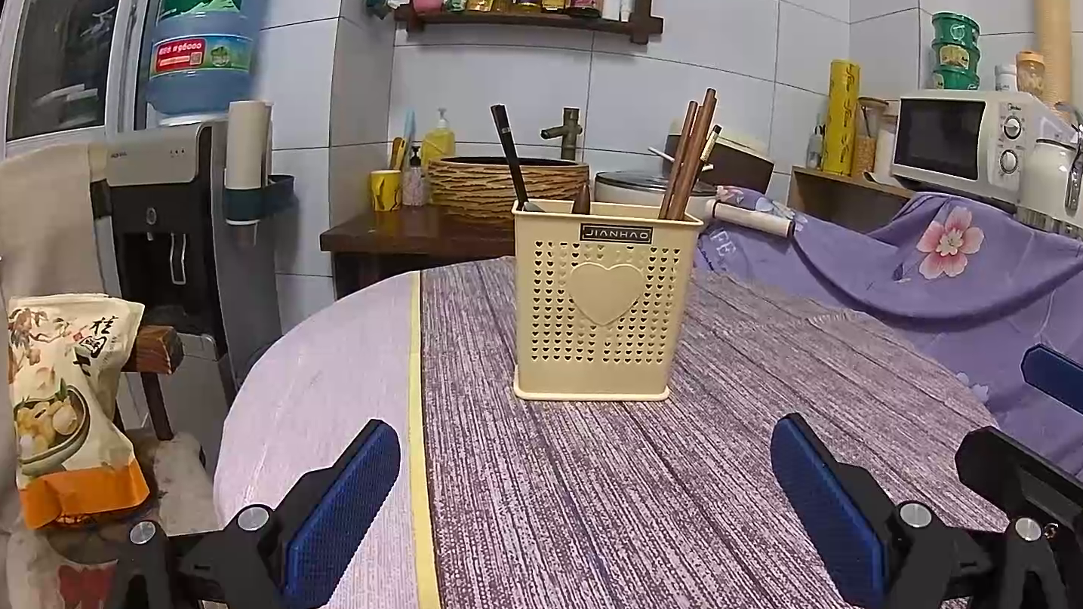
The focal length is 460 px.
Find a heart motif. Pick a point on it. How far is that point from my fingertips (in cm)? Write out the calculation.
Where the fingertips would meet: pixel (586, 408), depth ≈ 13.1 cm
Heart motif: pixel (601, 292), depth ≈ 34.9 cm
Forward = object depth - fingertip depth = 34.9 - 13.1 = 21.8 cm
Right of the fingertips ≈ 1.2 cm
Down from the fingertips ≈ -3.1 cm
Total distance = sqrt(forward^2 + right^2 + down^2) = sqrt(21.8^2 + 1.2^2 + (-3.1)^2) = 22.1 cm
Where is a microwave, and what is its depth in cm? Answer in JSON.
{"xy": [966, 142], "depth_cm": 75.1}
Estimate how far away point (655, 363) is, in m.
0.38
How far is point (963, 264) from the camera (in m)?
0.66
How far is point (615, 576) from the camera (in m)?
0.21
